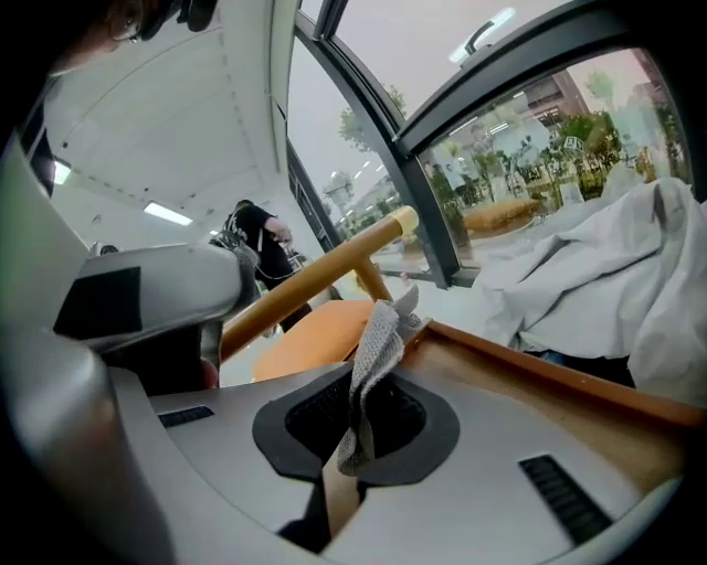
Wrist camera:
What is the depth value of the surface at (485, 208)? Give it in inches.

19.8 in

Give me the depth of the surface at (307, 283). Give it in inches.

5.5 in

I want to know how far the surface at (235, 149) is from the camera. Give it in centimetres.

177.2 cm

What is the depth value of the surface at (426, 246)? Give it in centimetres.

69.6 cm

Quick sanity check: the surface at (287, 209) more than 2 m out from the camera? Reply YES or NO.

YES

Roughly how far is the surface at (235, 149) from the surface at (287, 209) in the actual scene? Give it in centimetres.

135.8 cm

